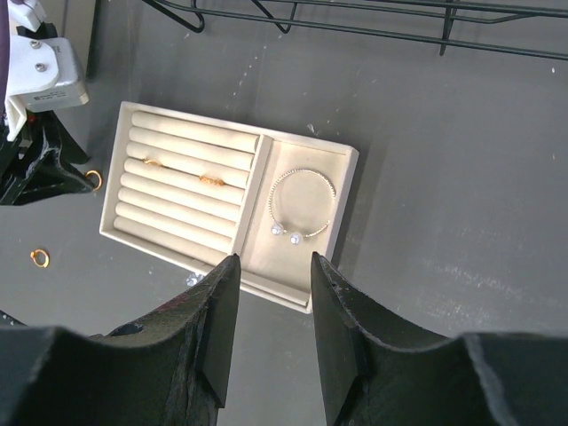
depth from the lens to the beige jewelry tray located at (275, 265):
0.306 meters
